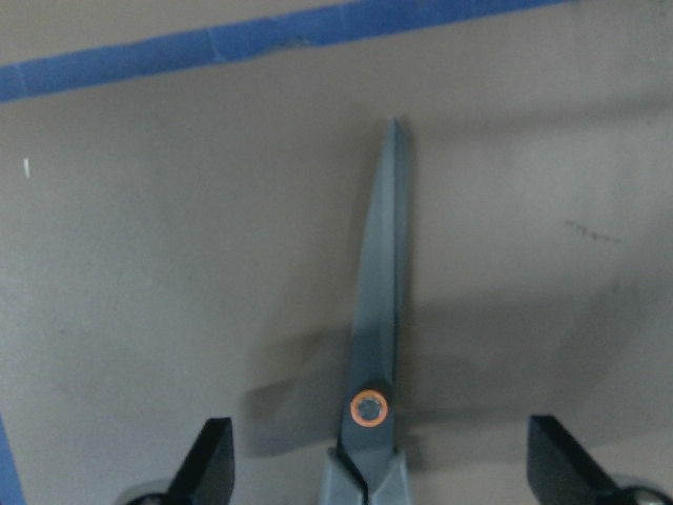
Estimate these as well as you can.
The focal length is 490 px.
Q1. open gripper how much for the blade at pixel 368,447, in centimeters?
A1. 1.3 cm

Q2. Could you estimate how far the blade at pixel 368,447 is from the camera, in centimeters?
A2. 14.5 cm

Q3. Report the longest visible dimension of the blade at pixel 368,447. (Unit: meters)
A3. 0.102 m

